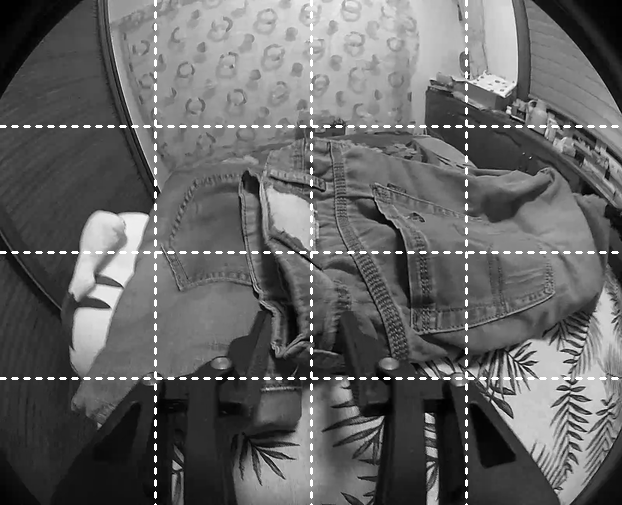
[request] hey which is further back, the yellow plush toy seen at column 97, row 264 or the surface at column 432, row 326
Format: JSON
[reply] {"value": "yellow plush toy seen at column 97, row 264"}
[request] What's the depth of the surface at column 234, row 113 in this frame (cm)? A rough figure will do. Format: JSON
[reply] {"value_cm": 149}
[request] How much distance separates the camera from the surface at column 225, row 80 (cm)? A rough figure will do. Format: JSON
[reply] {"value_cm": 130}
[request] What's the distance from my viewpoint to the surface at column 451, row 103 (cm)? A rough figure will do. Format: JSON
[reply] {"value_cm": 128}
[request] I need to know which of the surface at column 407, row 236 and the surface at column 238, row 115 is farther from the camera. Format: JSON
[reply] {"value": "surface at column 238, row 115"}
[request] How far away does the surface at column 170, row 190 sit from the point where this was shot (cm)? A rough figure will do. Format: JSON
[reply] {"value_cm": 22}
